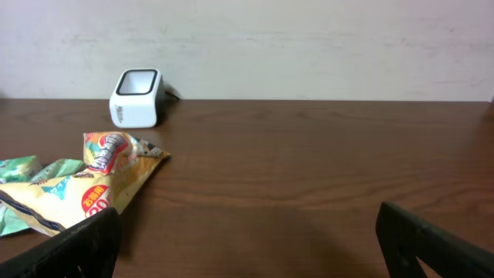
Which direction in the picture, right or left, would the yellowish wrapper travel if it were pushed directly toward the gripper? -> Right.
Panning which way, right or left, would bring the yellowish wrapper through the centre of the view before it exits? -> Left.
